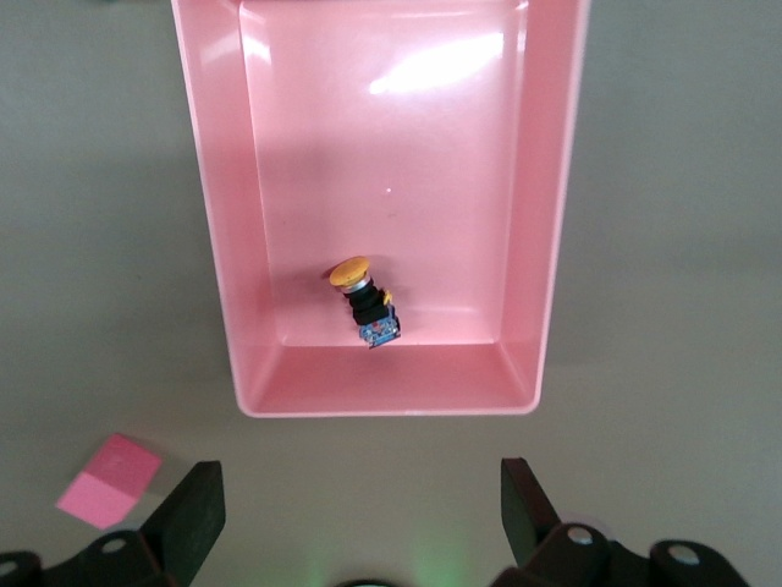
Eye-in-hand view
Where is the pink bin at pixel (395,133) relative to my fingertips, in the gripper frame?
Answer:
right: 1.4 cm / up: 16.6 cm / forward: 25.0 cm
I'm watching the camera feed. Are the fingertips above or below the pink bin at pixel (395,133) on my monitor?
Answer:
below
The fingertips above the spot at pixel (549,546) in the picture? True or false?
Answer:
true
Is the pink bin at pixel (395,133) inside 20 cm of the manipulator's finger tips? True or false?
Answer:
false
